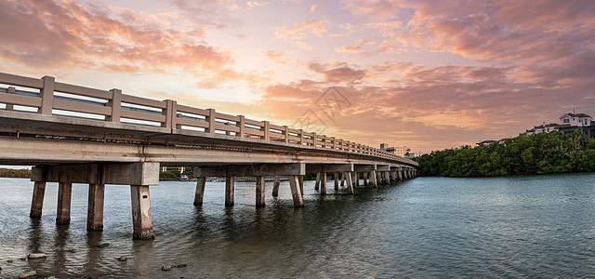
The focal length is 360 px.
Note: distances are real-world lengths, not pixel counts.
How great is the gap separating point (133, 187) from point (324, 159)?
85.5 ft

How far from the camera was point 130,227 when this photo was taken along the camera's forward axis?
22.5 metres

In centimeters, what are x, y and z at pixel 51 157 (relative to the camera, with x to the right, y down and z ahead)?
(-976, 72, 1415)

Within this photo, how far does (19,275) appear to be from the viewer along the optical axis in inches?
451

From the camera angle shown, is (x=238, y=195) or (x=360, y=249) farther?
(x=238, y=195)

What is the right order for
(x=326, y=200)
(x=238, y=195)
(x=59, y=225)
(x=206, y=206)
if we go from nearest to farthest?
1. (x=59, y=225)
2. (x=206, y=206)
3. (x=326, y=200)
4. (x=238, y=195)

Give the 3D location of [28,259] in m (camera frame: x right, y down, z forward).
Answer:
(-10.68, 4.74, 14.14)

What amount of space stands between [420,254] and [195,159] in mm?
12729

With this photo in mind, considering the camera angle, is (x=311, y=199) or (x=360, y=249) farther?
(x=311, y=199)

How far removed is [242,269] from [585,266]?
12470 millimetres

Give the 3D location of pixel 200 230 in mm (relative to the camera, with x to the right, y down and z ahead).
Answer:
(-5845, 5453, 21438)

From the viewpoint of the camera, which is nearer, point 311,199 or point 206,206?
point 206,206

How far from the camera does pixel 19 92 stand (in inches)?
495

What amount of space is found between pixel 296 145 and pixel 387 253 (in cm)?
1546

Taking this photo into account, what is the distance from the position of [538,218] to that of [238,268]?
23.3 meters

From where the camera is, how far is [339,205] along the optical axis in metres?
36.3

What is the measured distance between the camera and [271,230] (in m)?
21.4

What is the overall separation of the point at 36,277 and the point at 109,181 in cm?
740

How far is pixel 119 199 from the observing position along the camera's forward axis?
48188 mm

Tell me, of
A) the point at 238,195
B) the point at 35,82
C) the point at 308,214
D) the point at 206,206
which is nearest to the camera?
the point at 35,82

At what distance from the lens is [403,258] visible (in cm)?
1466

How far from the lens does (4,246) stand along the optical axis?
16625 mm

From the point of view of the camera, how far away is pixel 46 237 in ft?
61.3
